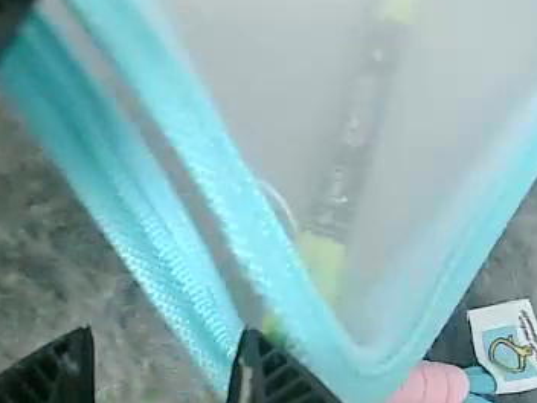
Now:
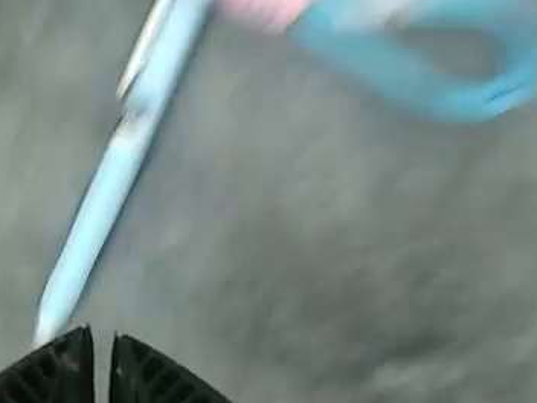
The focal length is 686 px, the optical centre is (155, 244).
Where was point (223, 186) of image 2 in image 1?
out of view
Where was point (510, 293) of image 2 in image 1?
out of view
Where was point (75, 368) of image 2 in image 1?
on the gripper
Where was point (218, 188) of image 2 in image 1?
out of view
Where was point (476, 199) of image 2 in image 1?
out of view
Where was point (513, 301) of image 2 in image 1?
out of view
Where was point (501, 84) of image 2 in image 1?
out of view
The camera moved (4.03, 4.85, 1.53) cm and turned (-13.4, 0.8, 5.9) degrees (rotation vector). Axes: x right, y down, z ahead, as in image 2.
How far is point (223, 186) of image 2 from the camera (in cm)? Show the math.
Same point in image 1: out of view, so can't triangulate
Depth ≈ 22.1 cm
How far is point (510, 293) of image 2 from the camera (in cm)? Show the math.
Same point in image 1: out of view, so can't triangulate
Depth ≈ 23.9 cm
